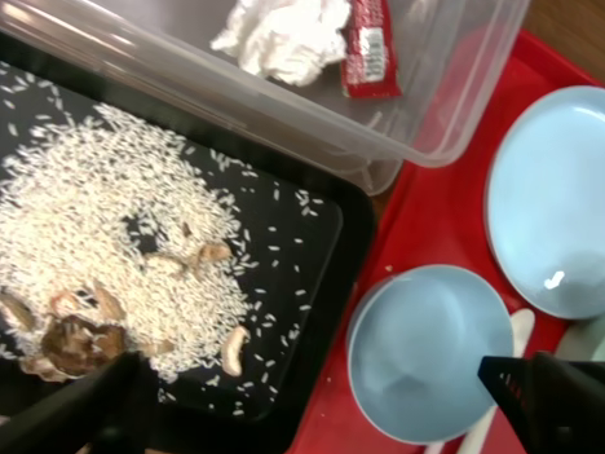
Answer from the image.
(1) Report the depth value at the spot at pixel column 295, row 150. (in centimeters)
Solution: About 29 centimeters.
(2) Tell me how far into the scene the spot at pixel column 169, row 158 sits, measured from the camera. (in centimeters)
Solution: About 28 centimeters.
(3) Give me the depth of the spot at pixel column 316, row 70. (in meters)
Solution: About 0.26 meters.
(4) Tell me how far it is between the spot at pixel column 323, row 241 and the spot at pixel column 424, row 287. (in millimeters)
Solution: About 86 millimeters.
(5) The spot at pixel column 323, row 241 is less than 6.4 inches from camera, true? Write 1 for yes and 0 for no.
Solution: 0
